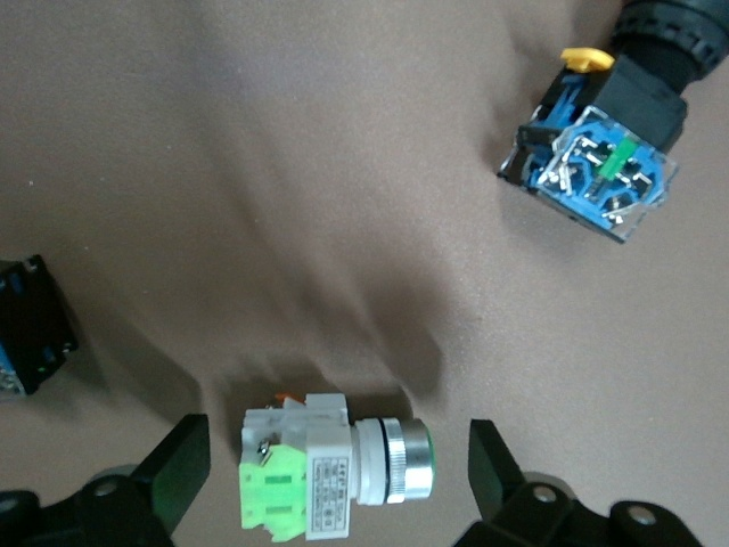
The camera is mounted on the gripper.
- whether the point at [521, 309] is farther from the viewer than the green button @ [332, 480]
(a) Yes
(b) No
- (a) Yes
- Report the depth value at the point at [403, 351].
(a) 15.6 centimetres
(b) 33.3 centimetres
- (a) 15.6 centimetres
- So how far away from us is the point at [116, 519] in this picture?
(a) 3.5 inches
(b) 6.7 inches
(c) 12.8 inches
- (a) 3.5 inches
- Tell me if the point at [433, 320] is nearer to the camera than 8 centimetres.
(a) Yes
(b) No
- (b) No
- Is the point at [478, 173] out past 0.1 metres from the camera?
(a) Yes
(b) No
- (a) Yes
